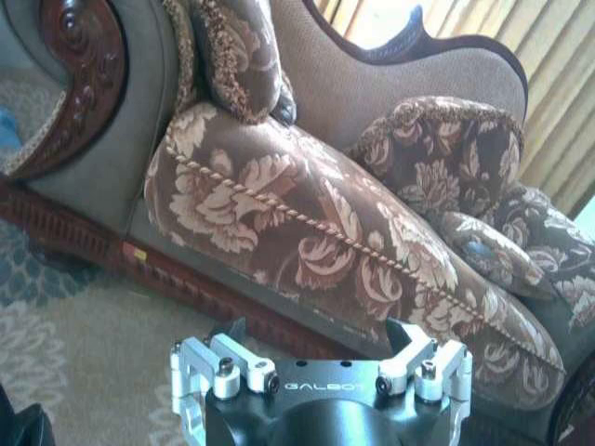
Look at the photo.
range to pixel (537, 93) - 2318 millimeters
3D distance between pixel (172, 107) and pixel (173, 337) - 458 millimeters
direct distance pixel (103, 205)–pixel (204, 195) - 261 millimeters
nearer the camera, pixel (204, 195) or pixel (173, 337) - Pixel (204, 195)
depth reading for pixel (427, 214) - 1334 millimeters
